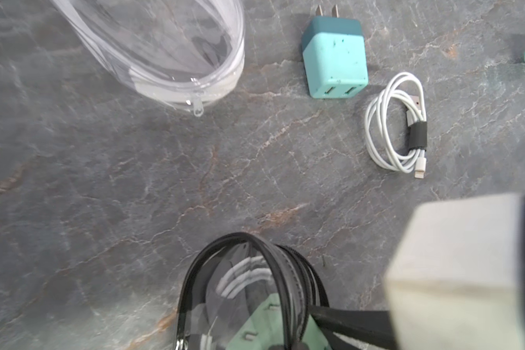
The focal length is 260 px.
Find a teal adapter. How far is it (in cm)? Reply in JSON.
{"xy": [333, 49], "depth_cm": 18.3}
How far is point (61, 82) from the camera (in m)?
0.15
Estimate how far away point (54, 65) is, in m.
0.15
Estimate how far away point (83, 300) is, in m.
0.15
